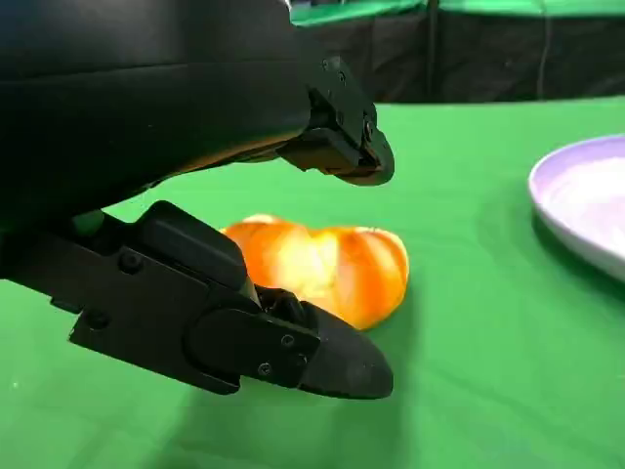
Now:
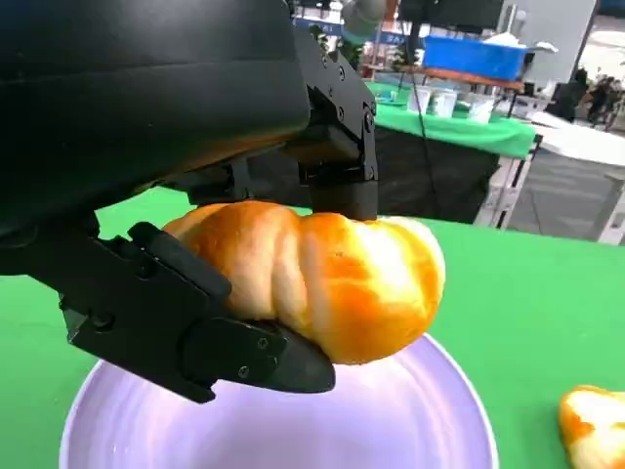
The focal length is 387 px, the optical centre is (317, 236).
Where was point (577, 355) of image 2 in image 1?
out of view
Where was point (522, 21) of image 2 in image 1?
out of view
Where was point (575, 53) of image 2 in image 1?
out of view
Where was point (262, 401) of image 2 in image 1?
out of view
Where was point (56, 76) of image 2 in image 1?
on the gripper
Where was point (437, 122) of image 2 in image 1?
out of view
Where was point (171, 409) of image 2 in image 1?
[596, 232]
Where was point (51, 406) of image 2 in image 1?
[486, 237]
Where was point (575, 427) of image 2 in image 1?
out of view
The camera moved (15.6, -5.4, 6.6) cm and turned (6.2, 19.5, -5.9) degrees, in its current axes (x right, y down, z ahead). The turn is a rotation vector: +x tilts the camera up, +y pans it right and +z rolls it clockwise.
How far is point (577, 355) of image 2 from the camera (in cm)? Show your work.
Match in image 1: out of view, so can't triangulate
Estimated depth ≈ 28.9 cm
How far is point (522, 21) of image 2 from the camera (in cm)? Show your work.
Match in image 1: out of view, so can't triangulate
Estimated depth ≈ 127.7 cm
